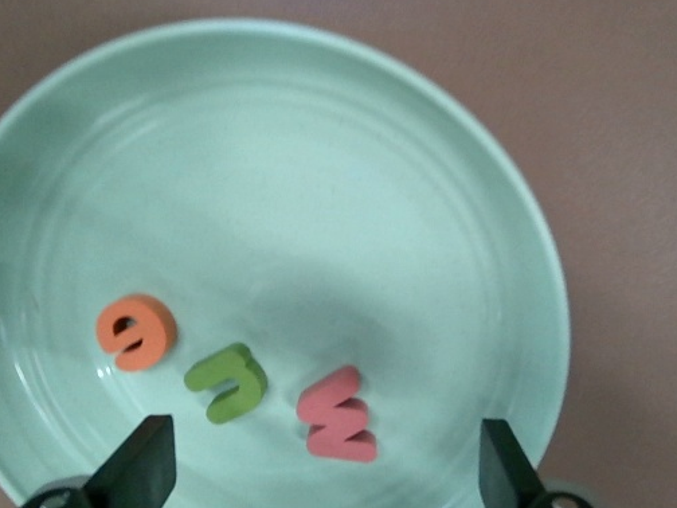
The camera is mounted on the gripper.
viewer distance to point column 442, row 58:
0.163 m
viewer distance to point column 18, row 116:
0.152 m
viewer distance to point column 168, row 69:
0.153 m
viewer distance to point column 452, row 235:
0.168 m
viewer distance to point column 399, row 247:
0.174 m
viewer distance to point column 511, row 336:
0.168 m
